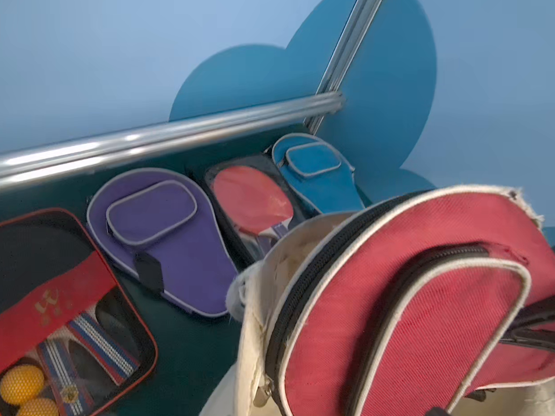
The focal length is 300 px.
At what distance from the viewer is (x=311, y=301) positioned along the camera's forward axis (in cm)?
14.2

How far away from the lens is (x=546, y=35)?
1.622 ft

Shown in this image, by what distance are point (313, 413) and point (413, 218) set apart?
0.400ft

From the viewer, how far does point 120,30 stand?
1.375 feet

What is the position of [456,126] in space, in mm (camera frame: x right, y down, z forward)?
(346, -143, 610)

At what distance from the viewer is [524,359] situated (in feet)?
0.67

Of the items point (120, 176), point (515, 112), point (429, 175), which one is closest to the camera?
point (120, 176)

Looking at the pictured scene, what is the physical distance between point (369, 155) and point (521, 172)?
297 millimetres

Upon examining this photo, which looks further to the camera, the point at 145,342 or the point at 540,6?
the point at 540,6

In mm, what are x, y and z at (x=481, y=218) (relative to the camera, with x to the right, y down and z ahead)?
(105, 6, 158)

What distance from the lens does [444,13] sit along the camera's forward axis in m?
0.58

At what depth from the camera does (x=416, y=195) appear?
0.497ft

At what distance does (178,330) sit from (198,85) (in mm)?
392

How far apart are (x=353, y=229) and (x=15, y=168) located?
0.47 m

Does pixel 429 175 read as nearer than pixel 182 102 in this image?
No

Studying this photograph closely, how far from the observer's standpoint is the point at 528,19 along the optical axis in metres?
0.51

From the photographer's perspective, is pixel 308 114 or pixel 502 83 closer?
pixel 502 83

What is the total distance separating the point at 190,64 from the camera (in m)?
0.52

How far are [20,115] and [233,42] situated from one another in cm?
33.4

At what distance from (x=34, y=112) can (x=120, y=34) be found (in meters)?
0.16

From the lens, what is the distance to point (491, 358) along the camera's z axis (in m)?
0.20

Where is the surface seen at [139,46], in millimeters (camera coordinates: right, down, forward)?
(-199, -213, 450)

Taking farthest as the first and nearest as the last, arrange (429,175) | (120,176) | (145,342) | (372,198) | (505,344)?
(372,198) → (429,175) → (120,176) → (145,342) → (505,344)
